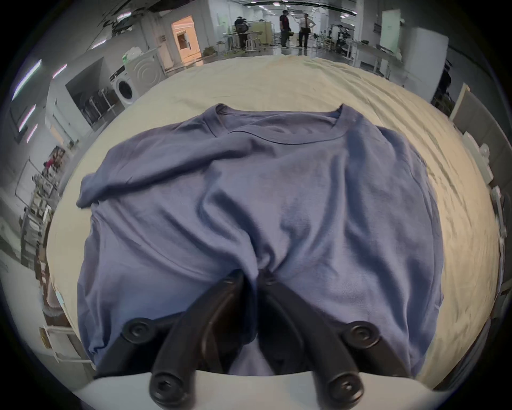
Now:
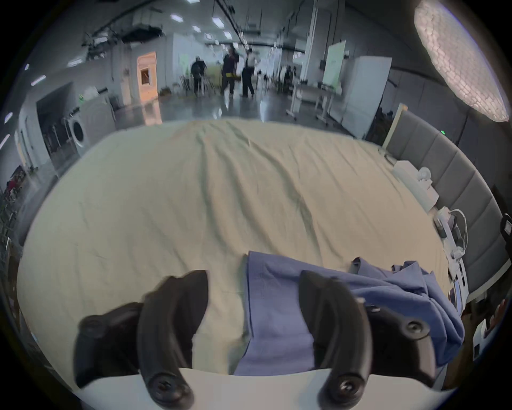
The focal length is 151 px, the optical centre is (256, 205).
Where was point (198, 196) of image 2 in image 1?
[359, 97]
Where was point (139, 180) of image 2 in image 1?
[278, 77]
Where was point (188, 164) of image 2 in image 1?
[326, 76]
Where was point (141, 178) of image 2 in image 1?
[279, 76]
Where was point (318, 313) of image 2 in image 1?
on the gripper
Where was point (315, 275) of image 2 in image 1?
on the gripper
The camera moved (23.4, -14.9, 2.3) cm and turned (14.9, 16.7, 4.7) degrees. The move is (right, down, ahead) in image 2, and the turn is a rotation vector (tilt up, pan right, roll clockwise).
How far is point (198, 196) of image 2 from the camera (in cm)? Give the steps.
Match in image 1: (359, 97)
Lens distortion: too large to triangulate
Depth by eye ~ 28.7 cm
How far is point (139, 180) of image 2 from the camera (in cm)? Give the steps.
Match in image 1: (278, 77)
Lens distortion: too large to triangulate
Depth by eye ~ 30.3 cm
